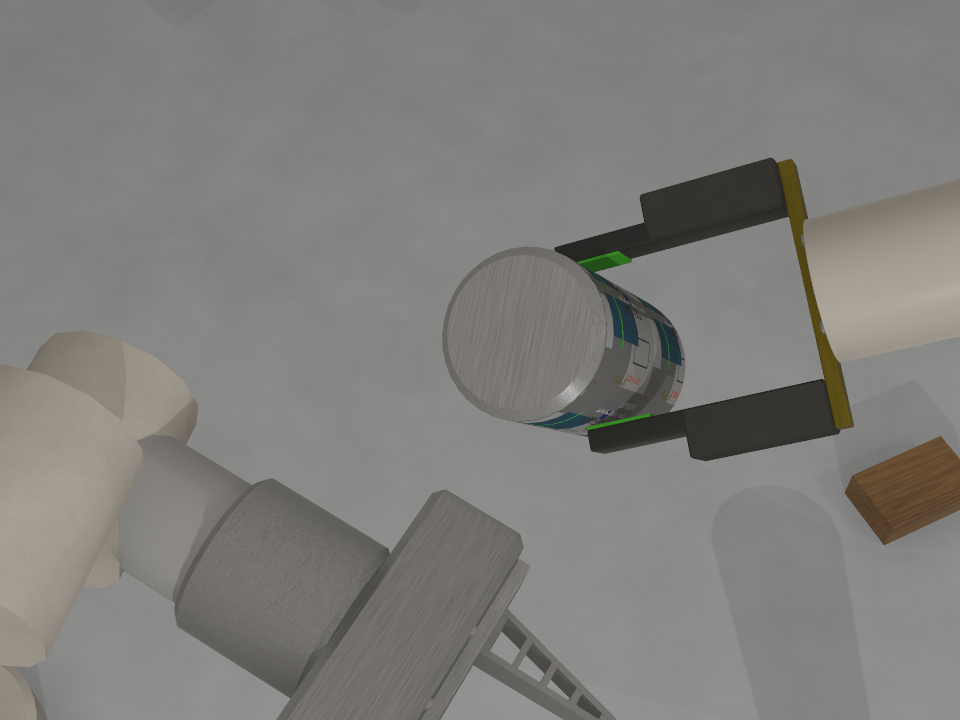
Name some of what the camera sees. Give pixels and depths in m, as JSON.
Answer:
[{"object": "can", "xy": [558, 344], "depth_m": 0.485}]

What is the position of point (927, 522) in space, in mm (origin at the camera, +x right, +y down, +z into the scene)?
(276, 100, 815)

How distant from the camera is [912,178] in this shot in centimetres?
100.0

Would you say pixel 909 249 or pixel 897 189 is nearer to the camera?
pixel 909 249

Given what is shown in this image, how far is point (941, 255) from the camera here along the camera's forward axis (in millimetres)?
467

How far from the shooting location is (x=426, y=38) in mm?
1090

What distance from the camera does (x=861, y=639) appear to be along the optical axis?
77.3 centimetres

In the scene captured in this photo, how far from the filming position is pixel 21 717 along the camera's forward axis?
70.1cm

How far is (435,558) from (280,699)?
277mm

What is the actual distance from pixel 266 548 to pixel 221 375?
0.40m

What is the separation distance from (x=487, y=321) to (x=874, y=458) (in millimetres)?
438

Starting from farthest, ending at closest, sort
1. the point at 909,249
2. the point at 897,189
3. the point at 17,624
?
the point at 897,189 > the point at 909,249 > the point at 17,624

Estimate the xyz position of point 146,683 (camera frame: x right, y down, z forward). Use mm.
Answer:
(-189, 183, 751)

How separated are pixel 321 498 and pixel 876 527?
342mm

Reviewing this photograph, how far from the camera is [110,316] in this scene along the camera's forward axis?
2.986ft

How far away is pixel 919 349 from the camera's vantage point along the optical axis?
90.2 cm

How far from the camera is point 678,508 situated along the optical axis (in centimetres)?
82.4

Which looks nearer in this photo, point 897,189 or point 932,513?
point 932,513
